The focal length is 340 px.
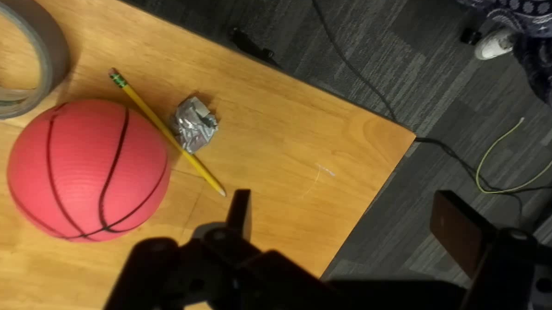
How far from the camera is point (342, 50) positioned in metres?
1.310

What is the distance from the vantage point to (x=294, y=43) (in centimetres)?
125.2

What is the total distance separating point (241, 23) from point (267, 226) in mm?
918

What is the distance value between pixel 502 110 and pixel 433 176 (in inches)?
17.99

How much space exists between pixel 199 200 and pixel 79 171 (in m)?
0.181

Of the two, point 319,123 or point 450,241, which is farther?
point 319,123

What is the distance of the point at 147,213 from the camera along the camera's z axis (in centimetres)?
28.4

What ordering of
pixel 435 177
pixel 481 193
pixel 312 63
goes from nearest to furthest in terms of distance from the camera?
1. pixel 312 63
2. pixel 435 177
3. pixel 481 193

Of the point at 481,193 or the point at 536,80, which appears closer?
the point at 536,80

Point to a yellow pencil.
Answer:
(166, 134)

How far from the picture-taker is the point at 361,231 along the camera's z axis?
187.5 cm

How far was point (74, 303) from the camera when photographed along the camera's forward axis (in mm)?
435

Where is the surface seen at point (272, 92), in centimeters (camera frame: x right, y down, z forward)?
(-0.4, -6.6, 36.2)

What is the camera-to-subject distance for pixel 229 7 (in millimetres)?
1140

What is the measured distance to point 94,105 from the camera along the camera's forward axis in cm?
26.5

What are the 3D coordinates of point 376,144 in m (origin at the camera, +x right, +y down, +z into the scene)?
(0.128, -0.014, 0.429)

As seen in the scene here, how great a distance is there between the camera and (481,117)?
1656 millimetres

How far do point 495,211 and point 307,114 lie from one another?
2.161 m
